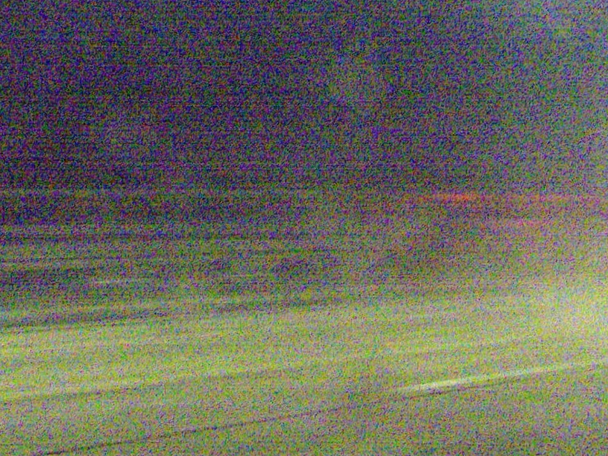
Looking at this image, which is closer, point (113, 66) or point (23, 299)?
point (23, 299)

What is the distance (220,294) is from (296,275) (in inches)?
56.5

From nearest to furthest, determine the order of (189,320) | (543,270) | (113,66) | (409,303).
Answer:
(189,320) → (409,303) → (543,270) → (113,66)

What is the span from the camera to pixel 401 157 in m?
44.9

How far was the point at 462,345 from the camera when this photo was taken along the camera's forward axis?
744 centimetres

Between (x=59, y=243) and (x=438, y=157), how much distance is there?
122 feet

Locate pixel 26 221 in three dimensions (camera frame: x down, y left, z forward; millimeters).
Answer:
(-78, 3431, 9780)

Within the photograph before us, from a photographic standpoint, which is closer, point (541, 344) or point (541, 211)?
point (541, 344)

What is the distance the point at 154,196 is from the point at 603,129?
3741 centimetres

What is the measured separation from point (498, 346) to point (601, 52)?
62137mm

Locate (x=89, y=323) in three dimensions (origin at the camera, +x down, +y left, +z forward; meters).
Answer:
(0.95, 2.24, 8.29)

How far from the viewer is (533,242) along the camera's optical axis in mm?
15129

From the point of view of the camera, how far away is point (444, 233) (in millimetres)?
13528

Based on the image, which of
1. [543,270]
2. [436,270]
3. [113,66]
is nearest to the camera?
[436,270]

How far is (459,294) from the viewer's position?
10607 mm

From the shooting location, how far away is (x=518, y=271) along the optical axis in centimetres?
1353

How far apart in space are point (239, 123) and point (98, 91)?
334 inches

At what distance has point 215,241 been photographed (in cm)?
1104

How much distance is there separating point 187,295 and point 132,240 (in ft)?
3.58

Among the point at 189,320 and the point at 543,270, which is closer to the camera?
the point at 189,320

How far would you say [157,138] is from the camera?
4229 cm

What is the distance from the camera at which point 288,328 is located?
8013mm

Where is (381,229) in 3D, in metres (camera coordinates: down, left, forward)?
(0.01, -1.19, 12.66)
